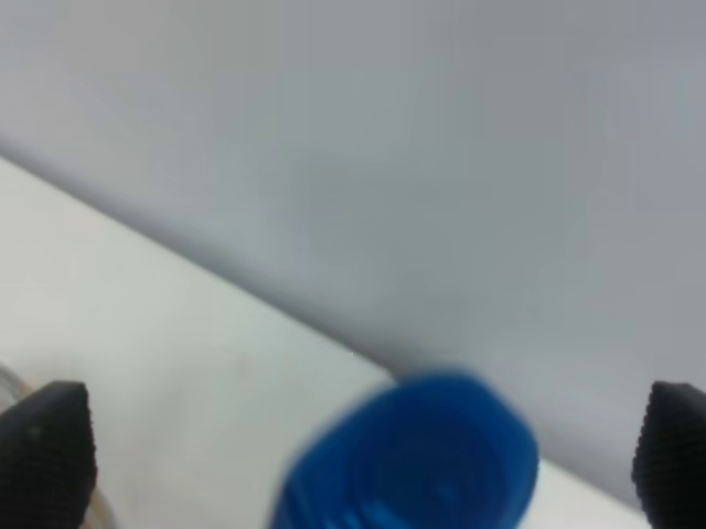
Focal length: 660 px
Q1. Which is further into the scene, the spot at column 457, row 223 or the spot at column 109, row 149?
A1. the spot at column 109, row 149

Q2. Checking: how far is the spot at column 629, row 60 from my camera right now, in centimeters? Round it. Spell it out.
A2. seventeen centimetres

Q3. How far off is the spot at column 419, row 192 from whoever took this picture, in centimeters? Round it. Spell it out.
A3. twenty-four centimetres

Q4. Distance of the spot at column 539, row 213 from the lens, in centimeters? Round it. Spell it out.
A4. twenty-two centimetres

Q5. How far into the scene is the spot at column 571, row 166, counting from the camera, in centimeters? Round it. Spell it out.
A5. twenty centimetres

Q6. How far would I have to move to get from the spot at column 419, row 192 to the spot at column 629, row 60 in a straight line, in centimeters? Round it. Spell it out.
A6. nine centimetres

